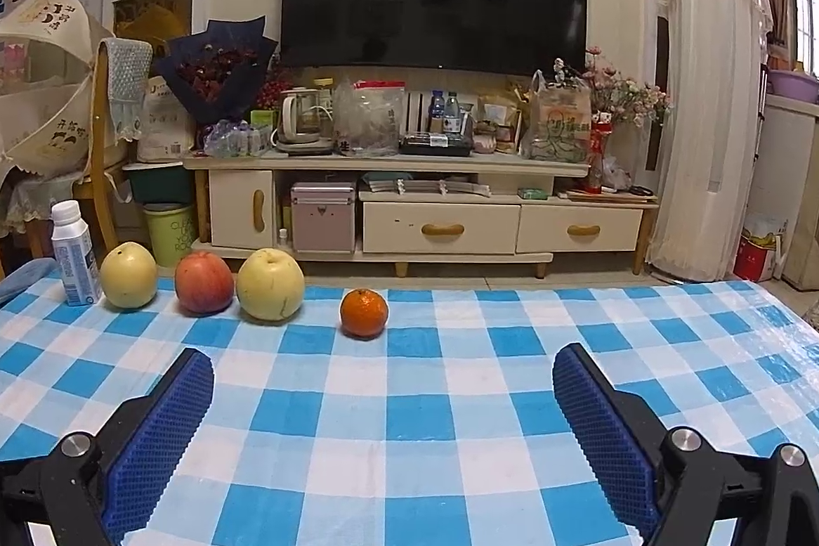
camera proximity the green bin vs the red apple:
the red apple
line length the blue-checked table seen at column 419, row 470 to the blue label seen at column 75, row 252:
18.6 inches
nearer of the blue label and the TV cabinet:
the blue label
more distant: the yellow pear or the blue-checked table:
the yellow pear
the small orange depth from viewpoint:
17.4 inches
